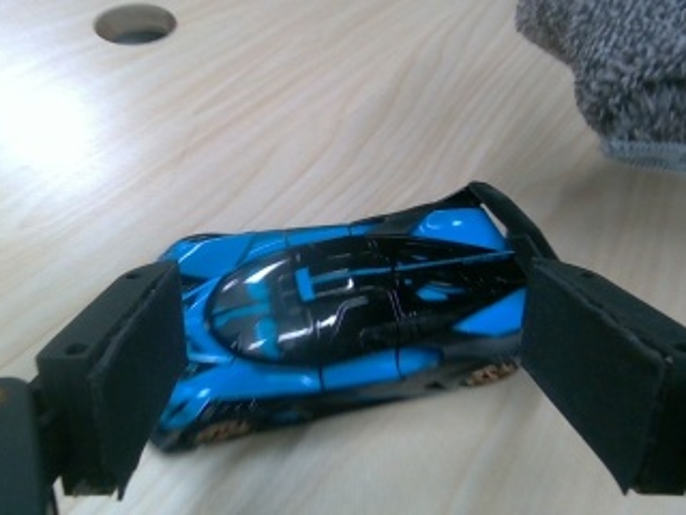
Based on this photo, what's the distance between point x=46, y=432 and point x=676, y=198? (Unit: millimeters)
about 283 mm
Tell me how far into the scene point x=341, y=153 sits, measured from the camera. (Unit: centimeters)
about 23.0 cm
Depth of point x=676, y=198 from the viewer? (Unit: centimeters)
about 24.5 cm
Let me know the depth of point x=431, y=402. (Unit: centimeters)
about 16.3 cm
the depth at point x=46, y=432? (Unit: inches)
about 2.3 in
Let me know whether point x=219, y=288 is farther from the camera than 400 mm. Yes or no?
no
